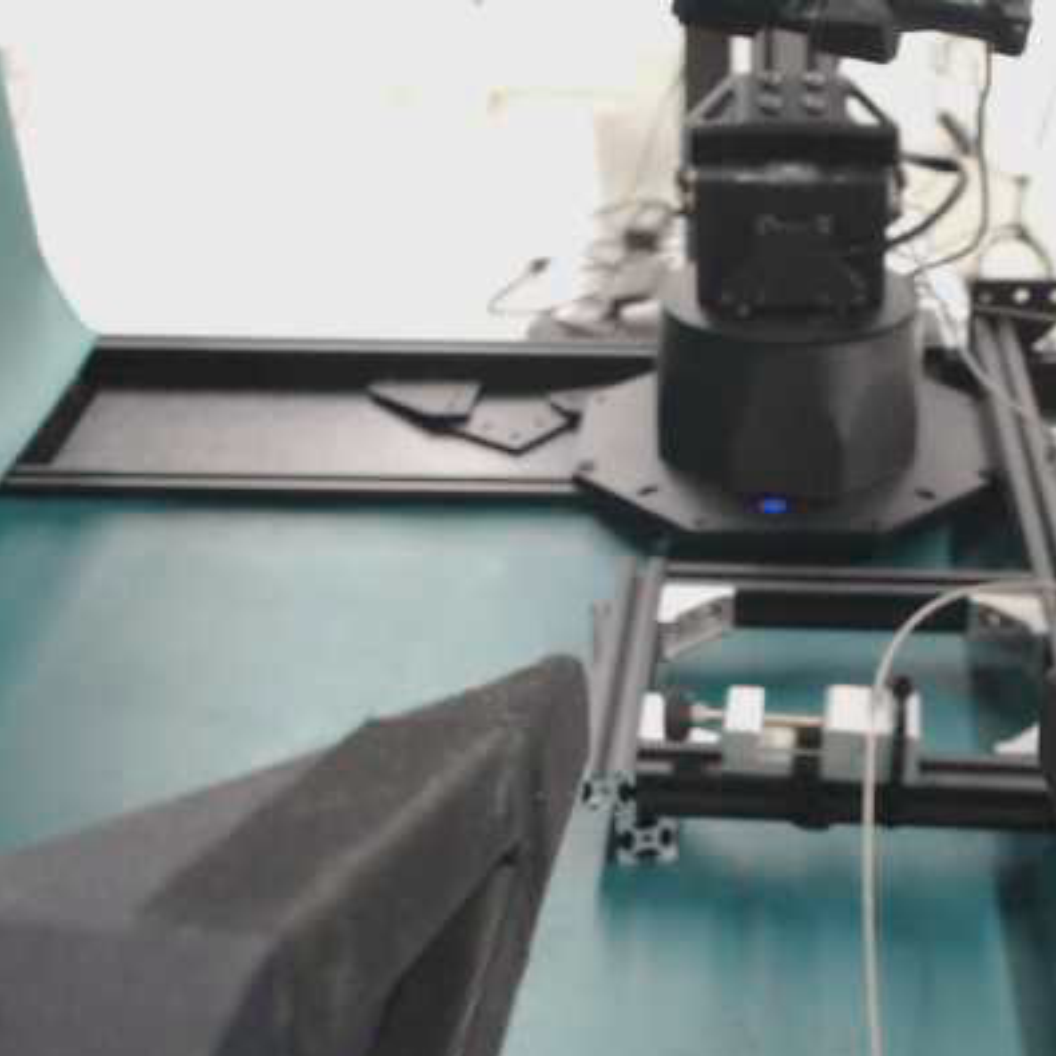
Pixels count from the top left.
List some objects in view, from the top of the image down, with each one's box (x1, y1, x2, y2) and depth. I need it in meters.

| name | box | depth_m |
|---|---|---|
| black metal plate | [577, 377, 992, 543] | 0.804 |
| black metal plate | [369, 380, 481, 422] | 0.884 |
| black metal plate | [446, 401, 575, 454] | 0.863 |

